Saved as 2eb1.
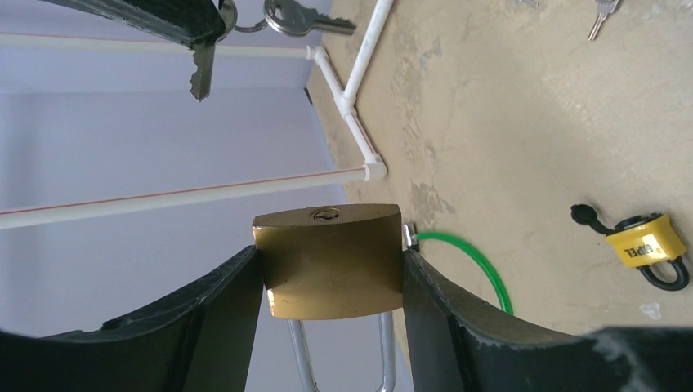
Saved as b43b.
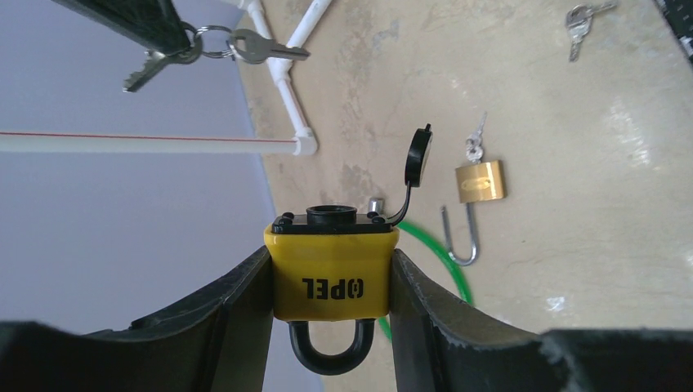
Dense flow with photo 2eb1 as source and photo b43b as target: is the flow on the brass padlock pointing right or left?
Right
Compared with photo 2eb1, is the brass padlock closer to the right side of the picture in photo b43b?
Yes
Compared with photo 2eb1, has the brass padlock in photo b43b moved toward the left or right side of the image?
Right
